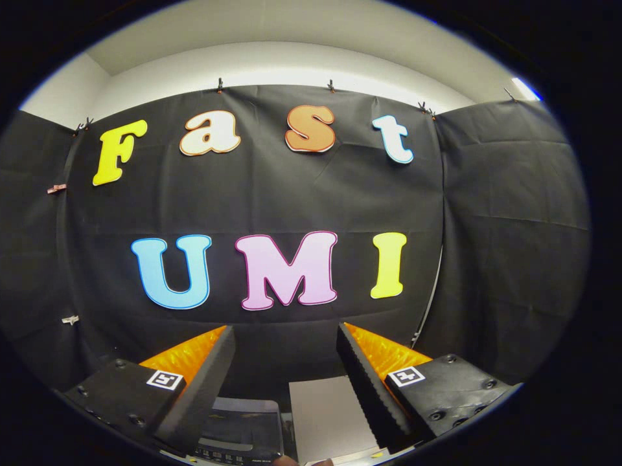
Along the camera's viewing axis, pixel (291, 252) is 0.732 m out.
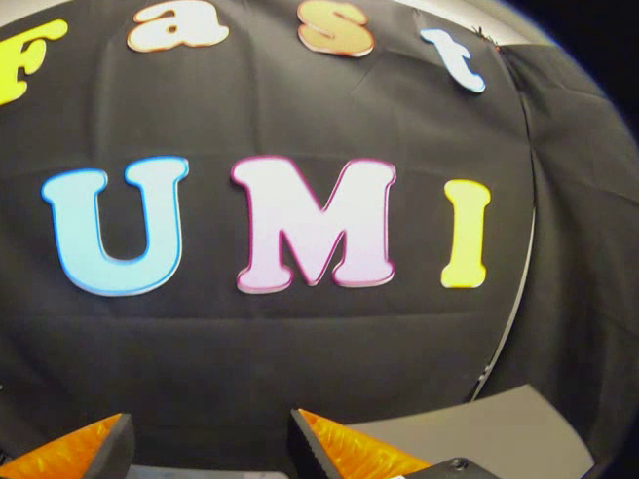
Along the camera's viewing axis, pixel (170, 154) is 0.572 m out.
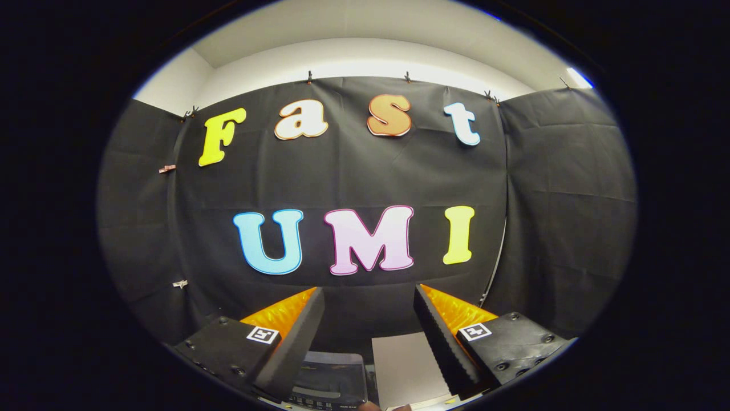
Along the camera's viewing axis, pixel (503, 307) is 0.728 m out.
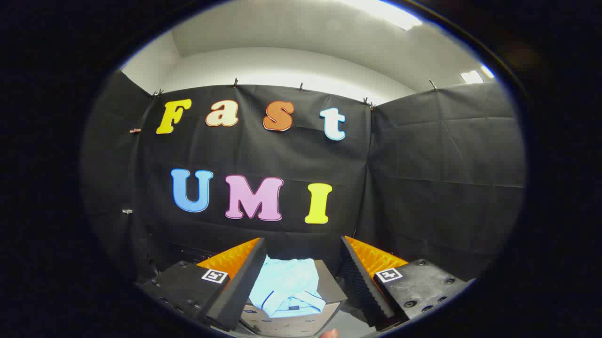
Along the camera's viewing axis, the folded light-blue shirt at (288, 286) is 0.340 m out.
